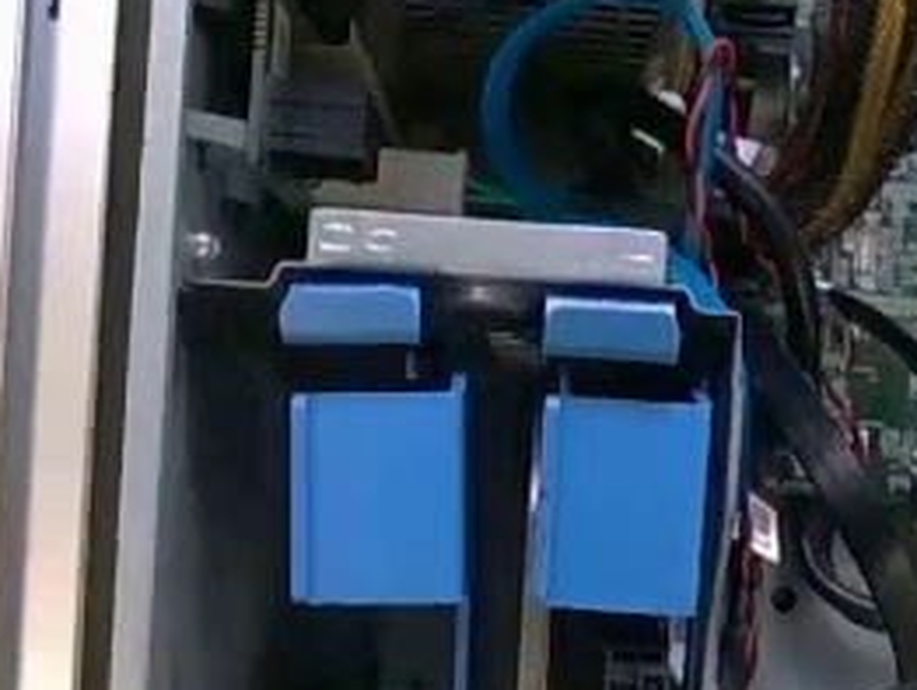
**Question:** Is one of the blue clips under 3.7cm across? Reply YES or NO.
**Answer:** YES

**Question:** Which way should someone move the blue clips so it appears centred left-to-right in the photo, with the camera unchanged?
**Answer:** left

